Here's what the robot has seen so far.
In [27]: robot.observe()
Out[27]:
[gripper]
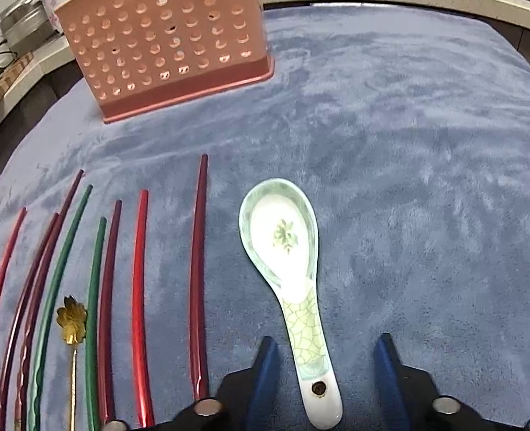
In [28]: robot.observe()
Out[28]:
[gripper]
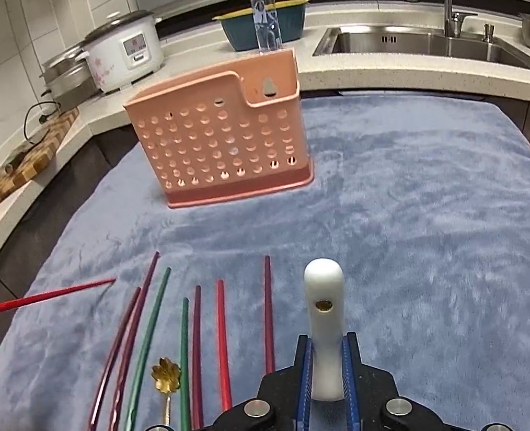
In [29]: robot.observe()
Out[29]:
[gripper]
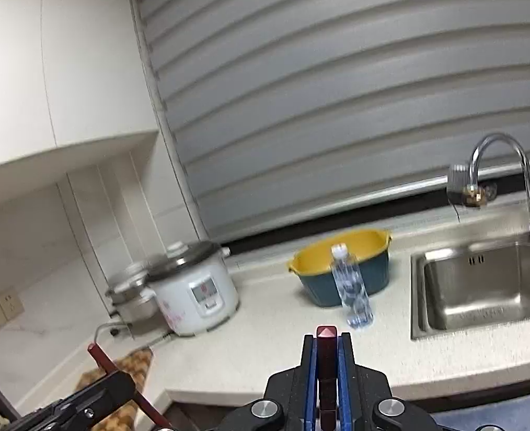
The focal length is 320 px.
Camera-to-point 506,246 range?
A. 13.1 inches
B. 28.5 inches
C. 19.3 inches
B.
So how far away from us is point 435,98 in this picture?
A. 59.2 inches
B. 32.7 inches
B.
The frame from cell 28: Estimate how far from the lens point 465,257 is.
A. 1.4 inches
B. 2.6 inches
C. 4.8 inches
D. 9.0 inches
D.
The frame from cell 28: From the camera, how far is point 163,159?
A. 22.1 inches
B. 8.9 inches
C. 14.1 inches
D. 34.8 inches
C.
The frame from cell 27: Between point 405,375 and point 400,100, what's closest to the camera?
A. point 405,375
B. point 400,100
A.
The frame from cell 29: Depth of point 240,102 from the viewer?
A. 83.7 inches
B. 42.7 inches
B.
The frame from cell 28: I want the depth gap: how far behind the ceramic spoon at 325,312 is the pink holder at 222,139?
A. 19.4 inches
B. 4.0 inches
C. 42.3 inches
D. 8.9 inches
D.
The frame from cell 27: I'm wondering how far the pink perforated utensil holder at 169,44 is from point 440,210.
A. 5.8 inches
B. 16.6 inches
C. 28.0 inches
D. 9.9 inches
D.
